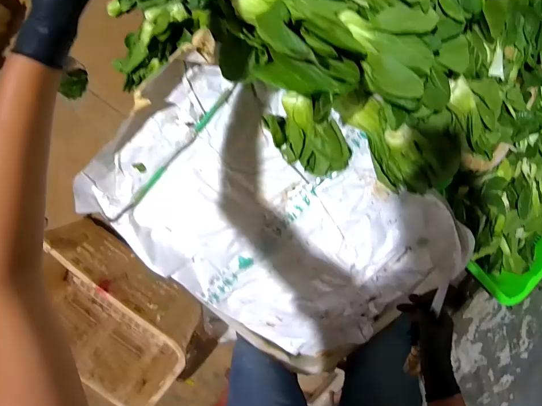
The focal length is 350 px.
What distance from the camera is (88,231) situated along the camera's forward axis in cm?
122.5

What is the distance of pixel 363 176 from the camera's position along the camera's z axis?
0.653 meters

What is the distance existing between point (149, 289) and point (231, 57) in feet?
3.248

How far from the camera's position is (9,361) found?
0.170m

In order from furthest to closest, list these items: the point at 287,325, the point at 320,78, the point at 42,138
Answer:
the point at 287,325 > the point at 320,78 > the point at 42,138

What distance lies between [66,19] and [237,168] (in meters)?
0.471

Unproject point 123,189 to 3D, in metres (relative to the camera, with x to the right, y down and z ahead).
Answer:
(-0.312, -0.025, 0.699)

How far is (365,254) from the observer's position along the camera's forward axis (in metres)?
0.675

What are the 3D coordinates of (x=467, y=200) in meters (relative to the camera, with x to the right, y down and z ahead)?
(0.510, 0.004, 0.815)

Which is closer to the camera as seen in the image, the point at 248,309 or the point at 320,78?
the point at 320,78

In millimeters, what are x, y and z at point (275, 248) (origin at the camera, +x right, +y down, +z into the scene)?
(10, 92, 706)

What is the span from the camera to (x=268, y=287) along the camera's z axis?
721mm

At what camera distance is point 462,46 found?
427mm

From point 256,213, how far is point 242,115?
193mm

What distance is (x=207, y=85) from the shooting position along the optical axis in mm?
634

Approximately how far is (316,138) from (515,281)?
739 millimetres

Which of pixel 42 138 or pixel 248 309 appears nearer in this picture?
pixel 42 138

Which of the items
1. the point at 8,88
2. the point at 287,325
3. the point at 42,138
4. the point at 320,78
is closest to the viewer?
the point at 8,88

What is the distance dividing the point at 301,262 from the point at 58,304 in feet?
3.659

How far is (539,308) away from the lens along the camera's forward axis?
779 mm

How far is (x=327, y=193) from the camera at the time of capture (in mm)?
672

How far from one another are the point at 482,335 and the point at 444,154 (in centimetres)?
73.2

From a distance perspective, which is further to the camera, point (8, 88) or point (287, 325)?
point (287, 325)
